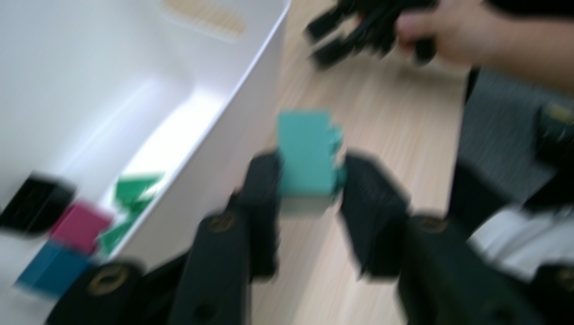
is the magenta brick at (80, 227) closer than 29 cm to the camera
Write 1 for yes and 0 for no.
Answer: 1
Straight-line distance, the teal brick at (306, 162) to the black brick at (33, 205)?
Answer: The direct distance between the teal brick at (306, 162) and the black brick at (33, 205) works out to 25.3 cm.
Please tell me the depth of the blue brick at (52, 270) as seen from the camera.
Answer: The distance between the lens and the blue brick at (52, 270) is 20.5 cm.
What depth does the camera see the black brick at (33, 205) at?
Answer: Seen from the camera, the black brick at (33, 205) lies at a depth of 23.8 cm.
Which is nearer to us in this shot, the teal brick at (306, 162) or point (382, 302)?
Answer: Measured from the camera, the closer of the teal brick at (306, 162) and point (382, 302) is the teal brick at (306, 162).
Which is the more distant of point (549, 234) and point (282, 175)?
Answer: Comparing point (282, 175) and point (549, 234), the more distant object is point (549, 234).
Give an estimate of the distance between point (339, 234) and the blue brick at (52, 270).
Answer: In the real scene, point (339, 234) and the blue brick at (52, 270) are separated by 22.5 cm, point to point.
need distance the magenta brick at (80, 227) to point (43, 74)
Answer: Taking depth into account, the magenta brick at (80, 227) and point (43, 74) are 12.7 cm apart.
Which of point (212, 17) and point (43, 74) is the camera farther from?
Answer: Out of point (212, 17) and point (43, 74), the one further from the camera is point (212, 17).
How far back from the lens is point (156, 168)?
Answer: The depth of point (156, 168) is 28.6 cm.
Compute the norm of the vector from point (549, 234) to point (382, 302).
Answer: In the real scene, point (549, 234) and point (382, 302) are separated by 20.8 cm, point to point.
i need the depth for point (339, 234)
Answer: From where the picture was taken, point (339, 234) is about 27.5 cm away.
